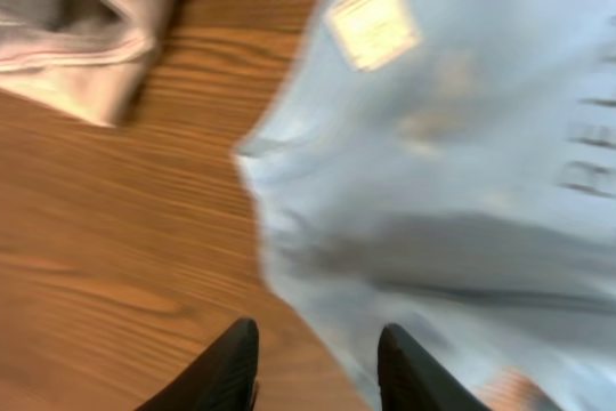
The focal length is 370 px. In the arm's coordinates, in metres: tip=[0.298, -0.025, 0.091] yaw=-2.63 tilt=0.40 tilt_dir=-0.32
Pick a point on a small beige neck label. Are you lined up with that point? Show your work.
Small beige neck label: pixel (371, 23)
Spot straight below the gripper: (371, 245)
Gap right in the image ≈ -0.002 m
Gap up in the image ≈ 0.102 m
Image right, in the arm's axes = (cos(yaw), sin(yaw)) = (cos(-2.63), sin(-2.63)) = (-0.872, -0.490)
Image up, in the arm's axes = (-sin(yaw), cos(yaw)) = (0.490, -0.872)
Move = gap right × image right + gap up × image up = -0.002 × (-0.872, -0.490) + 0.102 × (0.490, -0.872) = (0.052, -0.088) m
Target = tip + move = (0.298, -0.025) + (0.052, -0.088) = (0.350, -0.113) m
Length of the move = √(0.052² + (-0.088)²) = 0.102 m
Lined up (within 0.02 m)? 0.102 ≥ 0.02, so no
